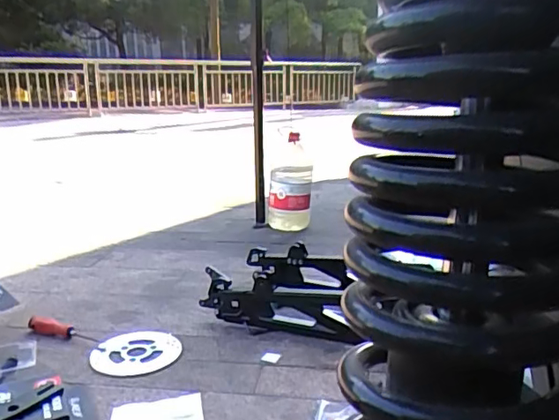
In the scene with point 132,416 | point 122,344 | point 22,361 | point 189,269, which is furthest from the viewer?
point 189,269

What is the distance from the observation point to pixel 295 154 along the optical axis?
1955mm

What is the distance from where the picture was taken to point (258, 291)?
1.138 meters

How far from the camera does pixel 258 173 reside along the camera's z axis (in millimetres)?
2130

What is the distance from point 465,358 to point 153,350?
103.2 cm

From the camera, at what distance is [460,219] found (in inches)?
3.79

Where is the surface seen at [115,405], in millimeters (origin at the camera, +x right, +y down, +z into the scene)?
(-266, 318, 886)

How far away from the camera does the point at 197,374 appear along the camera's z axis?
100.3 centimetres

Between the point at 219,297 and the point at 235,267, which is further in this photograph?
the point at 235,267

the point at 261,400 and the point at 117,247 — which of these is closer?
the point at 261,400

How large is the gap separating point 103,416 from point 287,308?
0.459m

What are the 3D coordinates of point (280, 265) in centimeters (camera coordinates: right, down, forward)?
(0.3, 13.8, 136.1)

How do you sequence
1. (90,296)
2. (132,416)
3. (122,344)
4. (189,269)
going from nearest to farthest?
(132,416) < (122,344) < (90,296) < (189,269)

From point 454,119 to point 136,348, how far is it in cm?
106.9

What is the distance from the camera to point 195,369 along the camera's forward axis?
1.020m

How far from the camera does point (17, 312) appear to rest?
1.177 m

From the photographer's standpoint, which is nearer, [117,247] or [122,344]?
[122,344]

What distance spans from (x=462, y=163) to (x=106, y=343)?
1.100 m

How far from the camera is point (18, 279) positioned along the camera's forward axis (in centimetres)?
139.2

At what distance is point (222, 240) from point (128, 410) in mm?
962

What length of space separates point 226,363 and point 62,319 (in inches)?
15.33

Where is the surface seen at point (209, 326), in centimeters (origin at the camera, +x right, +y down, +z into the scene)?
(-15.1, 25.0, 117.4)

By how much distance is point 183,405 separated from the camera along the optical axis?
34.50 inches
